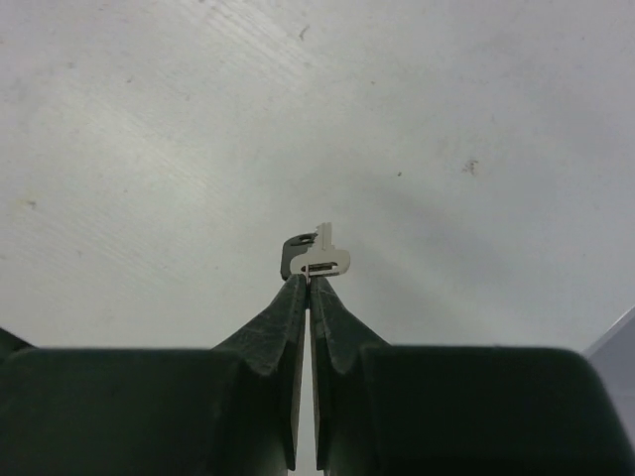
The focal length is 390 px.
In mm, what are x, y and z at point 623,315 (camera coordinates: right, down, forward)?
(251, 65, 314)

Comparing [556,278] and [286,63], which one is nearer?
[286,63]

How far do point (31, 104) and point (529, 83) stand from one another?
1.090 feet

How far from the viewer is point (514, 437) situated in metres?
0.029

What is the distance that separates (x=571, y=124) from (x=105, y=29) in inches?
12.39

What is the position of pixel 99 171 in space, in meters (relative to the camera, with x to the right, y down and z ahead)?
(-0.150, -0.046, 0.270)

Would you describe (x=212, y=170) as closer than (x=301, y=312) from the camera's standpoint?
No

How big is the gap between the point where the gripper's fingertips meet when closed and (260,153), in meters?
0.146

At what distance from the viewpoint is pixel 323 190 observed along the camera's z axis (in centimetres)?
27.7

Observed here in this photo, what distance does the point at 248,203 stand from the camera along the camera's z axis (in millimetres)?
279

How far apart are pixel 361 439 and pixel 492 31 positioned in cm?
27.9

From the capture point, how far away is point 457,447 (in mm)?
28

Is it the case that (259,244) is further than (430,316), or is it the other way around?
(430,316)

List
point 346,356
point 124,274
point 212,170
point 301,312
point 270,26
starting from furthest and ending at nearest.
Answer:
1. point 124,274
2. point 212,170
3. point 270,26
4. point 301,312
5. point 346,356

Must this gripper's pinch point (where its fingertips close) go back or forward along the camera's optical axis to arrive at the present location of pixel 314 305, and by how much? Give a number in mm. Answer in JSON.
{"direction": "back", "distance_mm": 29}

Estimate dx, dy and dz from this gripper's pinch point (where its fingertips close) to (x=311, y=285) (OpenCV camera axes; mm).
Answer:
(1, -1, -6)

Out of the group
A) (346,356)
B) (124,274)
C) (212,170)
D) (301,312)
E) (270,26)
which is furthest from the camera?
(124,274)

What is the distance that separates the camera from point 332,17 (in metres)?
0.245

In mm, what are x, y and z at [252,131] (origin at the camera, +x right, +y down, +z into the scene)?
(-43, -71, 264)

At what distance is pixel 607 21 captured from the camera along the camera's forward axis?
249 millimetres

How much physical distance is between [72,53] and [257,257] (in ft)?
0.589

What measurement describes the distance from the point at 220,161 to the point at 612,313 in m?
0.330

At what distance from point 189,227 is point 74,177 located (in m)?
0.085

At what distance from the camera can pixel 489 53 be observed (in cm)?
25.3

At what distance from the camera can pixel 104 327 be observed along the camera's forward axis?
1.008 feet

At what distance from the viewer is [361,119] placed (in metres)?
0.264

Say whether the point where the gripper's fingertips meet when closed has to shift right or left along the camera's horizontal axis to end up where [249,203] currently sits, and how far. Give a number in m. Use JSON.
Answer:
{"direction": "left", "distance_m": 0.044}
